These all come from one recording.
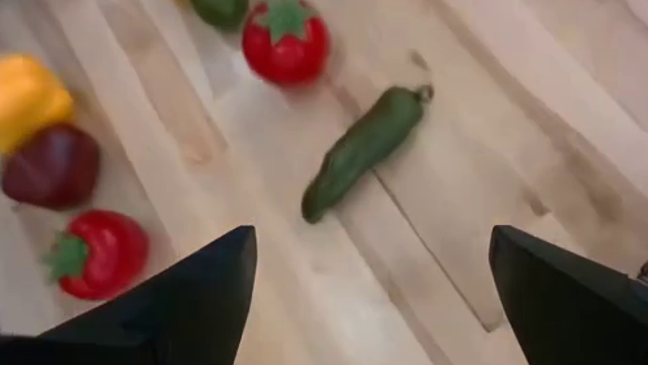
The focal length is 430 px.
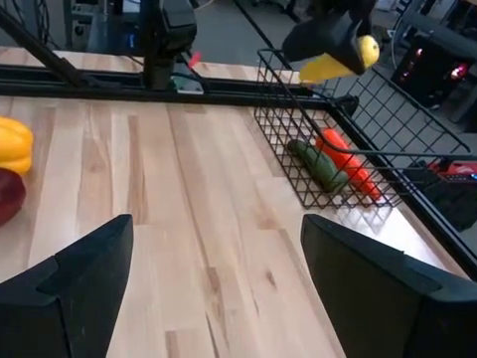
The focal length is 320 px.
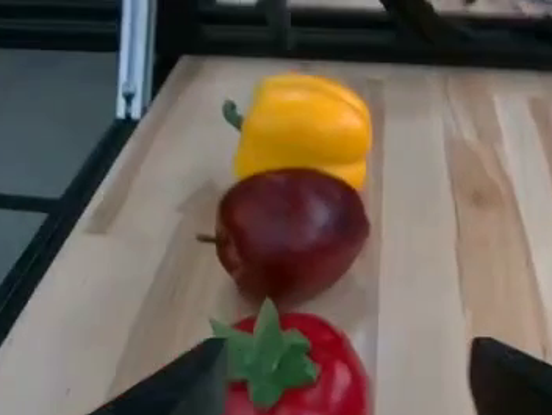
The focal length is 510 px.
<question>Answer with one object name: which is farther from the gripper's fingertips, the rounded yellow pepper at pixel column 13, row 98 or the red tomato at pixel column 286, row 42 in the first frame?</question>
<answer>the rounded yellow pepper</answer>
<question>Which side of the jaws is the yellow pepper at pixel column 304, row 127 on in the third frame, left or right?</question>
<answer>left</answer>
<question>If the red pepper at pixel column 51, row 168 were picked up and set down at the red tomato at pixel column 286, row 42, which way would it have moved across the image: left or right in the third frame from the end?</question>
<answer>right</answer>
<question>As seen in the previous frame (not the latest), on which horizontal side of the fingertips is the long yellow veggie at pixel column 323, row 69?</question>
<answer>right</answer>
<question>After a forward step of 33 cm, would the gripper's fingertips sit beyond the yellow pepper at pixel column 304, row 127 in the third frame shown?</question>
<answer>yes</answer>
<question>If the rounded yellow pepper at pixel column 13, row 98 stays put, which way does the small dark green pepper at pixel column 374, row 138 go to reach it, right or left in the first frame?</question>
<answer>left</answer>
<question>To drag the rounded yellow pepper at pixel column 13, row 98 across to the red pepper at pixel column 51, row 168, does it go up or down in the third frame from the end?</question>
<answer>down</answer>
